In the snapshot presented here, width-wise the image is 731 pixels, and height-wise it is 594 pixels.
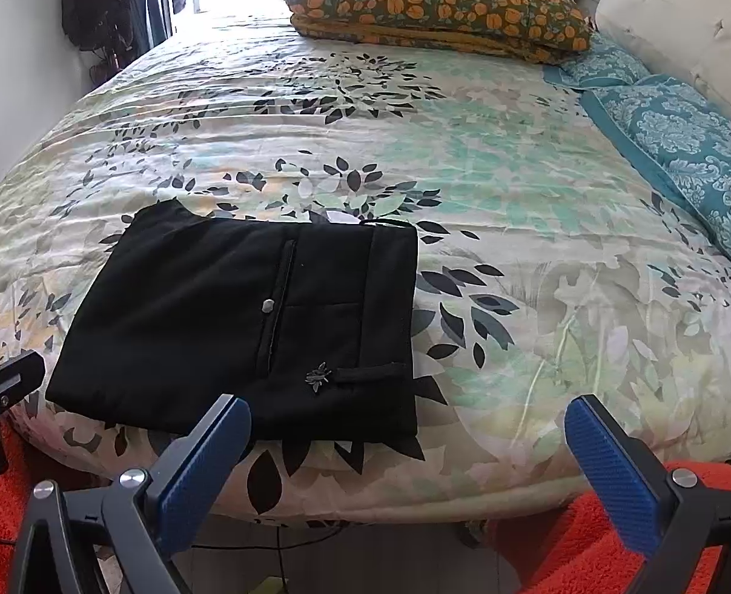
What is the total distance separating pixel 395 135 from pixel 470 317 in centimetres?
38.4

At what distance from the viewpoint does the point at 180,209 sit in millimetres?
393

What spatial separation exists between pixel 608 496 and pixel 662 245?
1.735 feet

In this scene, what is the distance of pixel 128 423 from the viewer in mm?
251

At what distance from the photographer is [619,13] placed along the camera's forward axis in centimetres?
86.2

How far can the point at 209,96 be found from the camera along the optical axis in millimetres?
680

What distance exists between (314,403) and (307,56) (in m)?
0.965

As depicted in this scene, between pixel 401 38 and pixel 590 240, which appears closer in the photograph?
pixel 590 240

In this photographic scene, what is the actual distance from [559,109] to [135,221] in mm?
883

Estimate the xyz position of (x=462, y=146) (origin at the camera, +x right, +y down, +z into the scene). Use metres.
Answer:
(0.159, -0.255, 0.578)

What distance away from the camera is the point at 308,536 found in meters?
0.602

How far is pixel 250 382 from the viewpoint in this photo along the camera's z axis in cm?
25.3

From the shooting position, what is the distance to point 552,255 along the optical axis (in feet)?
1.329

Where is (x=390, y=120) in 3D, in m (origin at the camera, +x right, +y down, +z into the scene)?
(0.040, -0.324, 0.631)

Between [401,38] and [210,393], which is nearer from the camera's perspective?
[210,393]

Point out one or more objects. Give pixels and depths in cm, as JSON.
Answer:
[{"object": "orange patterned pillow", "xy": [436, 6], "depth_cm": 81.5}]

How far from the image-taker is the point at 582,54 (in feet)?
2.800

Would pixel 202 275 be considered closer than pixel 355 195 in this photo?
Yes
